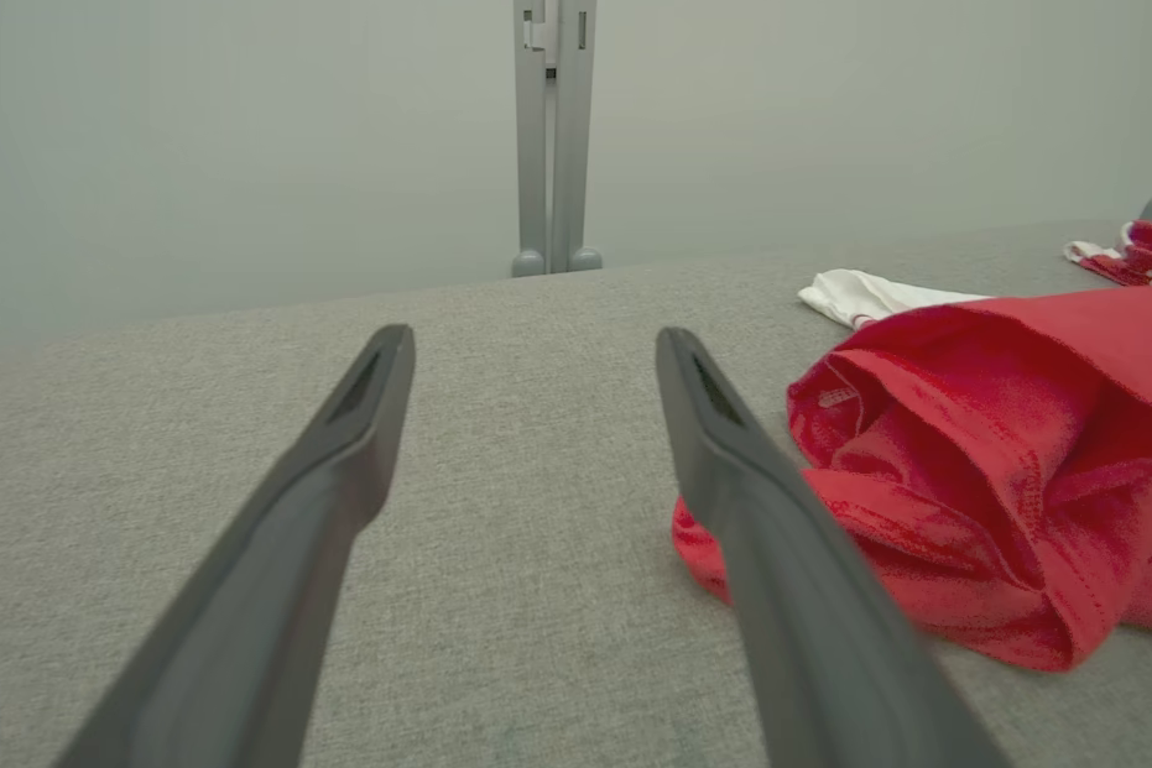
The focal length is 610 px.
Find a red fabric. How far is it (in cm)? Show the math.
Pixel: (1057, 482)
Edges: (1039, 298), (1069, 666)
Apparent span = √((1069 - 1039)² + (666 - 298)²) = 369 px
Actual span ≈ 10.9 cm
Depth = focal length · actual span / apparent span = 610 · 10.9 / 369 = 18.0 cm
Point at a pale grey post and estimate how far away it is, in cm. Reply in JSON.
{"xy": [579, 21], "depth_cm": 59.7}
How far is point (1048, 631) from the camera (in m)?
0.172
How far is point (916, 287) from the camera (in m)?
0.383
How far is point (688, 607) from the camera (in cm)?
19.8
